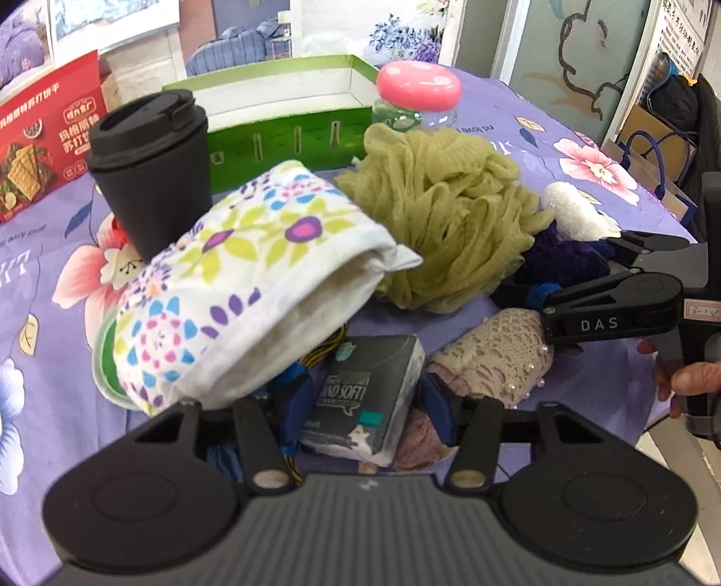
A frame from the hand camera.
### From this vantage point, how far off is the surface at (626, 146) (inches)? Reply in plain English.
The surface at (626, 146) lies at roughly 32.7 in from the camera.

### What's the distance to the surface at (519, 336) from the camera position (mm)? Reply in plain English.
The distance from the camera to the surface at (519, 336) is 163 mm.

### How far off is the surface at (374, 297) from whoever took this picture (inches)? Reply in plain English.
The surface at (374, 297) sits 8.6 in from the camera.

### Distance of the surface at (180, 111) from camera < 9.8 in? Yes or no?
yes

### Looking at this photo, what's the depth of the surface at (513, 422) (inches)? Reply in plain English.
Looking through the camera, the surface at (513, 422) is about 3.4 in away.

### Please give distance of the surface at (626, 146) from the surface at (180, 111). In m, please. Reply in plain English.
The 3D distance between the surface at (626, 146) and the surface at (180, 111) comes to 1.284 m.

